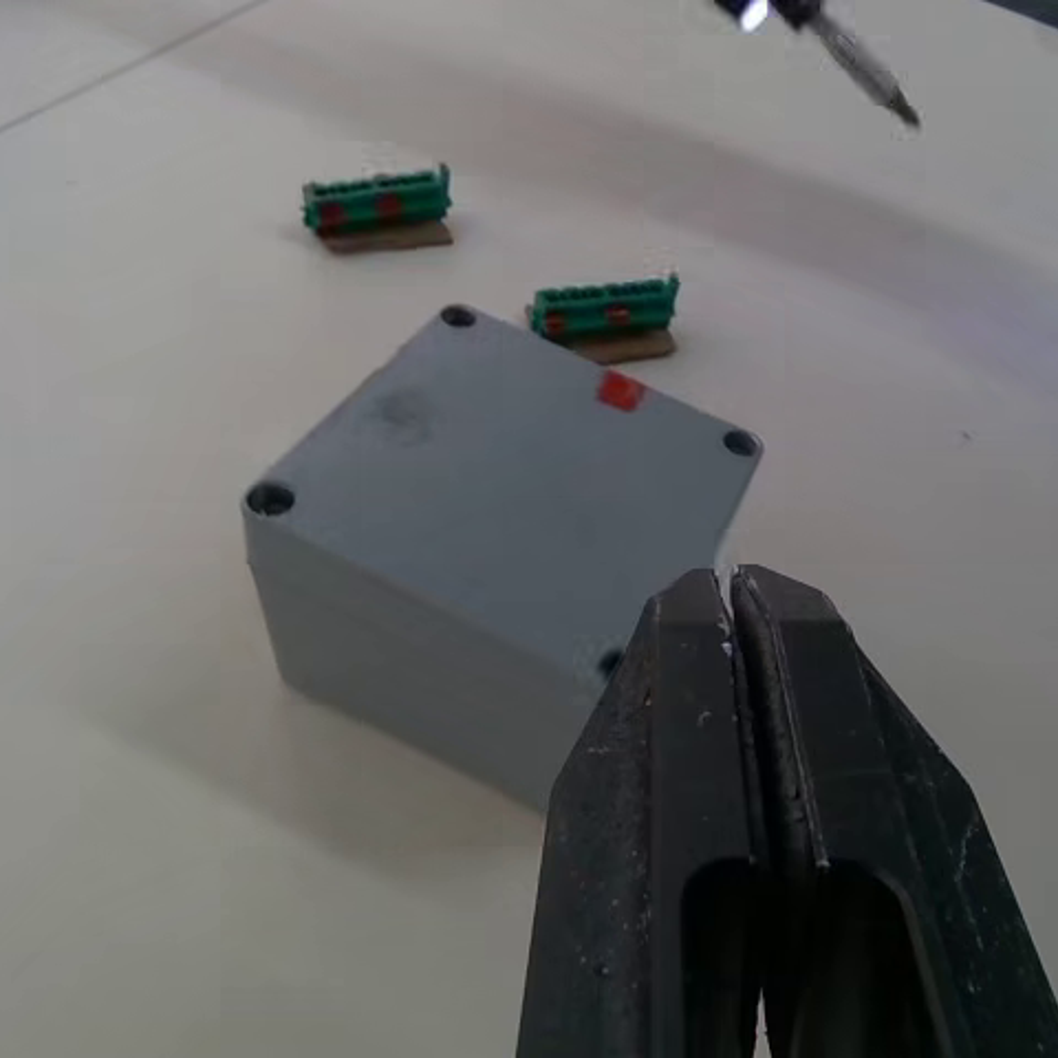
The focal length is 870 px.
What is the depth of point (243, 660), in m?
0.19
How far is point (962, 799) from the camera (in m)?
0.07
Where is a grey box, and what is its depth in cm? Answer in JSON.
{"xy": [463, 538], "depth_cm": 15.3}
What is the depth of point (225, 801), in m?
0.17
